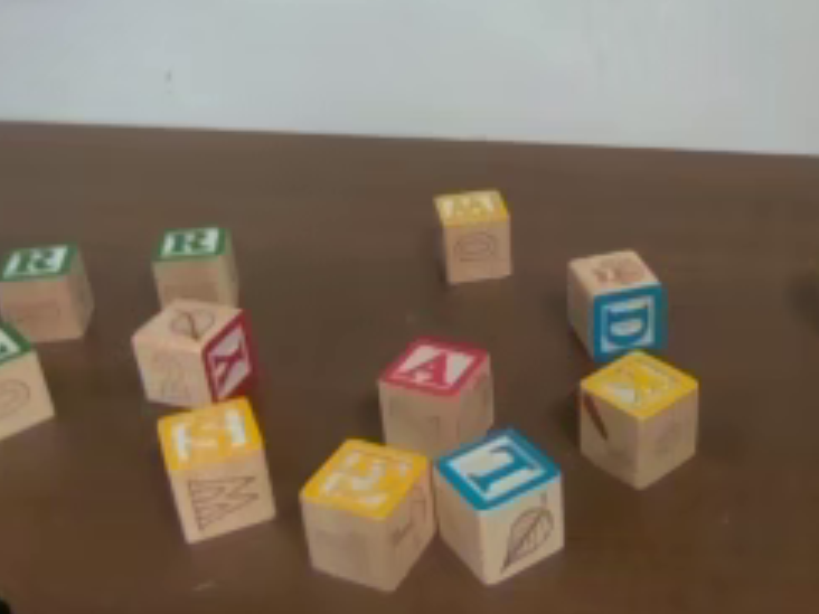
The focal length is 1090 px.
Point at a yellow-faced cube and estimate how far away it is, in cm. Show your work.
Position in the image: (206, 437)
Opposite edges: (203, 407), (233, 528)
Size in pixels = sqrt((233 - 203)^2 + (528 - 407)^2) = 125 px
True size ≈ 4.1 cm
Depth = focal length * true size / size in pixels = 1090 * 4.1 / 125 = 35.8 cm
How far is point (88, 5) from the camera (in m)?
0.653
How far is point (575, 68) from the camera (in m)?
0.626
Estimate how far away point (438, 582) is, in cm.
34.0
